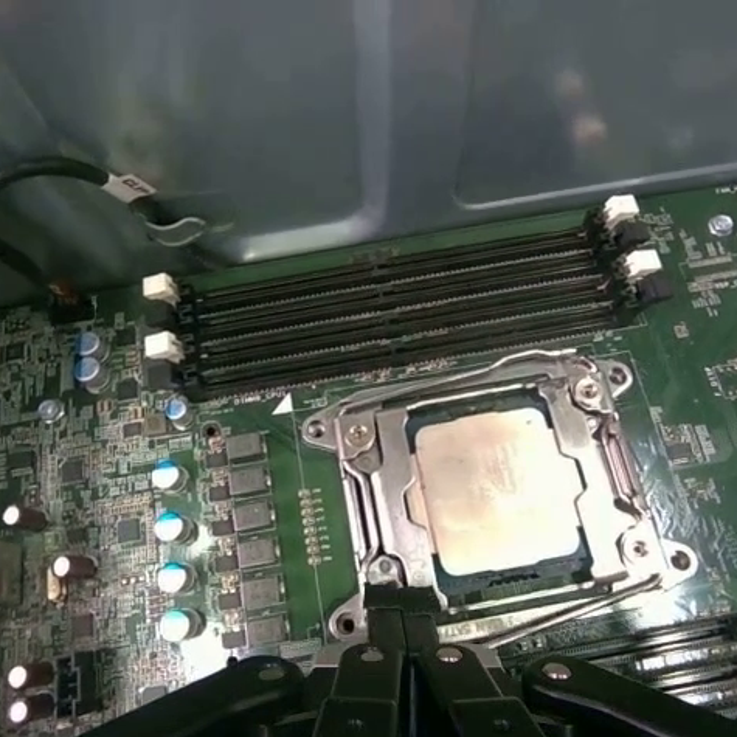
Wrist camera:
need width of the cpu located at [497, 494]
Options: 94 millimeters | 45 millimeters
45 millimeters
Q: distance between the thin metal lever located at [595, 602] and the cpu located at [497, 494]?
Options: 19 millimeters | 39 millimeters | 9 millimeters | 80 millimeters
39 millimeters
